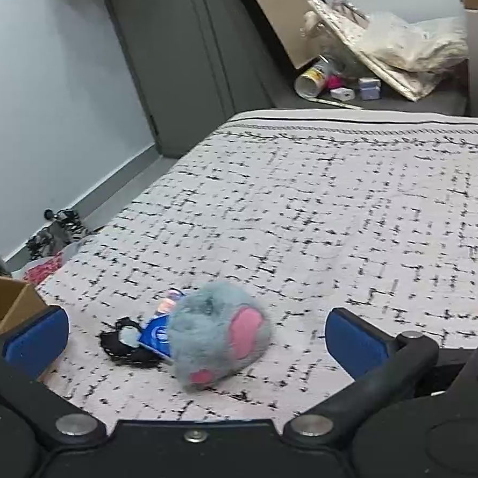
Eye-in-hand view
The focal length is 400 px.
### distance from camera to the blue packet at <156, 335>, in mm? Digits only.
398

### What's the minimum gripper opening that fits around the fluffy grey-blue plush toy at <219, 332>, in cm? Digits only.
9.4

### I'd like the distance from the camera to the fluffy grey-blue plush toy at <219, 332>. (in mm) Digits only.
324

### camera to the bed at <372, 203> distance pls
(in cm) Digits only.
48.3

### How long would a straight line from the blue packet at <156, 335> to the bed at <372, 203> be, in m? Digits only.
0.314

